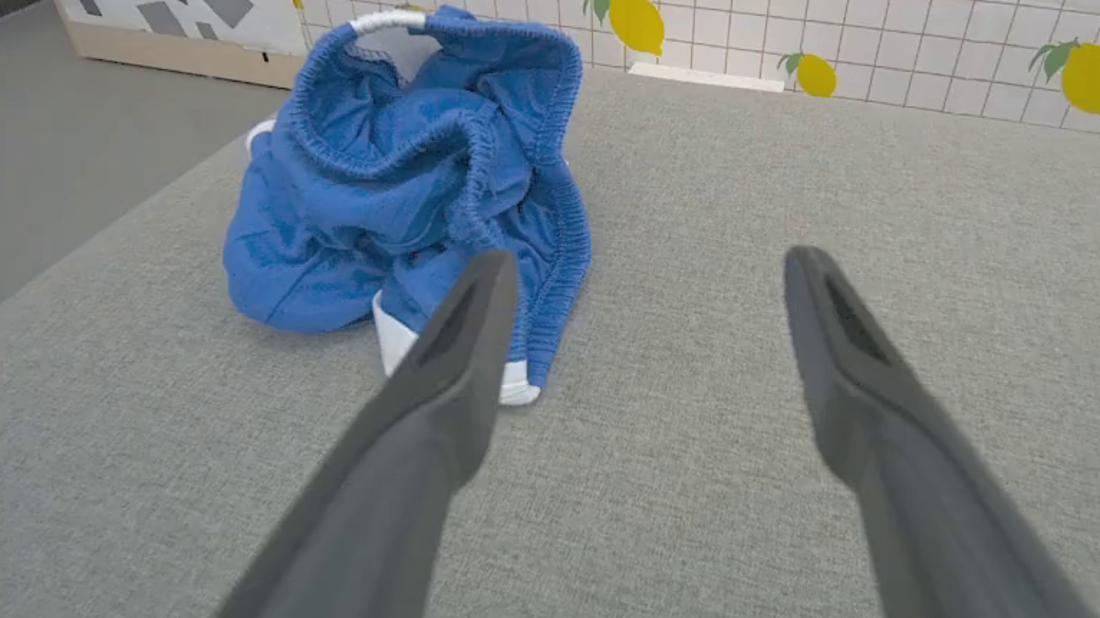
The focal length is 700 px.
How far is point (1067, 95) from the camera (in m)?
0.859
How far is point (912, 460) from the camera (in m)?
0.071
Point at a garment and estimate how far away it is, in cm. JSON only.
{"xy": [409, 174], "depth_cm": 25.3}
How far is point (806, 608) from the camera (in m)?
0.195
